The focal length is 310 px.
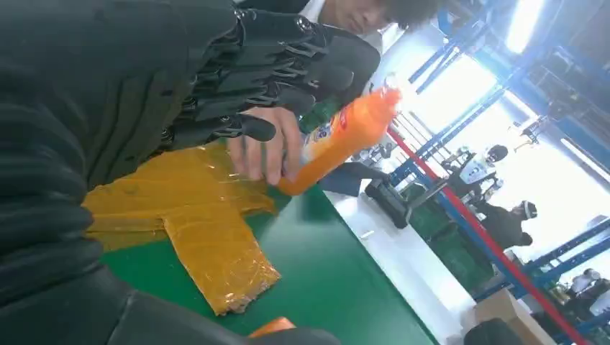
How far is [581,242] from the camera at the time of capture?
49.01 inches

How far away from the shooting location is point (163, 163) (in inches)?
14.86

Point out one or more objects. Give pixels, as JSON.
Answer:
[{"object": "bottle", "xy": [346, 137]}]

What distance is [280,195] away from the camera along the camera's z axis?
51.0 cm
